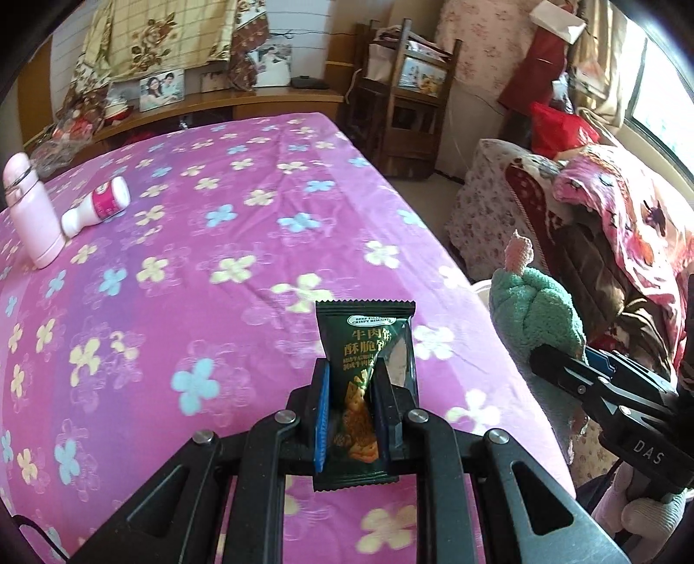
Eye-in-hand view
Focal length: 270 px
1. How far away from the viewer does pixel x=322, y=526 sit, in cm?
It's roughly 11.7 cm from the lens.
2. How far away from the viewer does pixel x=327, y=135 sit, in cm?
It's roughly 47.5 cm from the lens.
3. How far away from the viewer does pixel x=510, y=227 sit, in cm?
It's roughly 67.5 cm from the lens.
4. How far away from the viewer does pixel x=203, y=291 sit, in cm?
It's roughly 20.6 cm from the lens.
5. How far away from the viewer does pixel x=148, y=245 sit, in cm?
It's roughly 22.8 cm from the lens.
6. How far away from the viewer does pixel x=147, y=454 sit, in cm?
It's roughly 11.8 cm from the lens.
